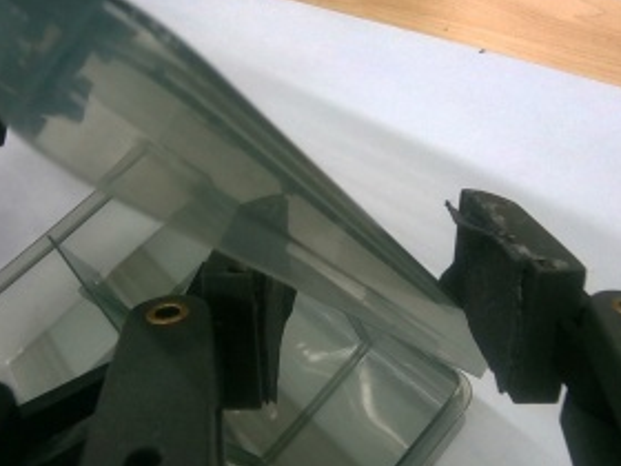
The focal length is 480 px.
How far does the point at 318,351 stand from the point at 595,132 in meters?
0.164

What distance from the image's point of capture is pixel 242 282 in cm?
7.7

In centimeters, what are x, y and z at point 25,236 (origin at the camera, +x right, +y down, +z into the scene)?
(-18.0, 0.2, 31.5)

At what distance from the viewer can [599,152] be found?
0.213m

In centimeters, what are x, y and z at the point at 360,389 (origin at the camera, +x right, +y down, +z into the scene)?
(1.9, 6.1, 18.5)

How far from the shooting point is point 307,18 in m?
0.366

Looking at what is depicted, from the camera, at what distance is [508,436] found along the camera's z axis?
159 millimetres

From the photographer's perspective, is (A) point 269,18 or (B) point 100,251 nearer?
(B) point 100,251

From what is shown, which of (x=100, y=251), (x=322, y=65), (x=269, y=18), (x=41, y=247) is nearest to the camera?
(x=41, y=247)

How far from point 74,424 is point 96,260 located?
209 millimetres

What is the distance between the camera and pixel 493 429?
6.38 inches

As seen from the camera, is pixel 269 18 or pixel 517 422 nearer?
pixel 517 422

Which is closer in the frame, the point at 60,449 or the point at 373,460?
the point at 60,449

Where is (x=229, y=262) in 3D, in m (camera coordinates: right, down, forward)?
(-0.013, 0.005, 0.082)

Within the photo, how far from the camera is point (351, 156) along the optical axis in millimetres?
263

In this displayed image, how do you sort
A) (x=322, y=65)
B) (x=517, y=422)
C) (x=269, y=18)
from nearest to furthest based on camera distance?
(x=517, y=422), (x=322, y=65), (x=269, y=18)

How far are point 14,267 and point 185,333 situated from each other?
0.666 ft

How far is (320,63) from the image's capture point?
12.76 inches

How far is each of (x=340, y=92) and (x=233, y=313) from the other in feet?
0.802

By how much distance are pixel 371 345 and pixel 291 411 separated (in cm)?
4.1

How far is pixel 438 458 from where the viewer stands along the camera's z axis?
163 mm

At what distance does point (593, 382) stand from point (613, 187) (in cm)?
16.8

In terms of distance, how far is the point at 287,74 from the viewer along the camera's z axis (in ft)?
1.082
